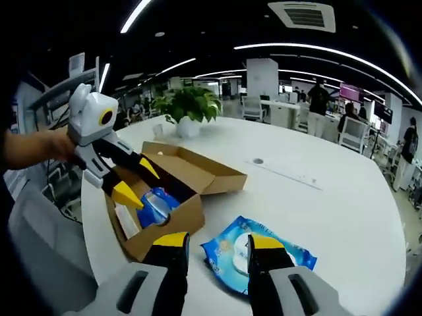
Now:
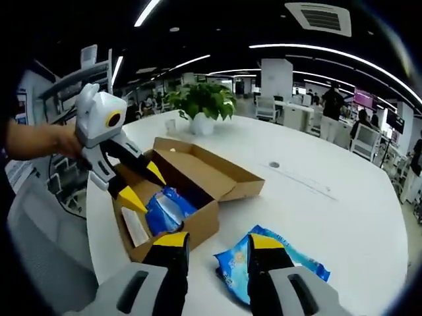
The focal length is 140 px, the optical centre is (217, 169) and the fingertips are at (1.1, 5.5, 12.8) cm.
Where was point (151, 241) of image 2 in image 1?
[144, 235]
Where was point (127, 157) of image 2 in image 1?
[119, 155]
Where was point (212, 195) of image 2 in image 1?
[195, 189]
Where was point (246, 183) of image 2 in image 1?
[227, 177]
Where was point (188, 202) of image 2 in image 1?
[175, 198]
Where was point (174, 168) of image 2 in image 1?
[163, 170]
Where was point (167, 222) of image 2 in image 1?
[156, 217]
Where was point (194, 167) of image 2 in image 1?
[181, 168]
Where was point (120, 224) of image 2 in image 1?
[114, 222]
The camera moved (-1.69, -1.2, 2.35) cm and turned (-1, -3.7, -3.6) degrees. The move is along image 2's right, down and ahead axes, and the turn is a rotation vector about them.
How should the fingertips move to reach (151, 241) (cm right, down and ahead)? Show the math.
Match in image 1: (144, 235)
Lens distortion: too large to triangulate
Depth by eye ≈ 14.8 cm
Right of the camera ≈ -8.5 cm
Down from the camera ≈ 9.3 cm
Offset = (right, down, depth) − fingertips = (-8.5, 9.3, 14.8) − (1.1, 5.5, 12.8) = (-9.6, 3.8, 2.0) cm
If I closed now, would that point be between the fingertips? no
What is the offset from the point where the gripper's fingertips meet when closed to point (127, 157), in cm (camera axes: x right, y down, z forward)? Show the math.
Match in image 1: (119, 155)
Lens distortion: too large to triangulate
Depth by eye ≈ 19.4 cm
Right of the camera ≈ -14.7 cm
Down from the camera ≈ -1.9 cm
Offset = (right, down, depth) − fingertips = (-14.7, -1.9, 19.4) − (1.1, 5.5, 12.8) = (-15.8, -7.4, 6.6) cm
If I closed now, would that point be between the fingertips? no
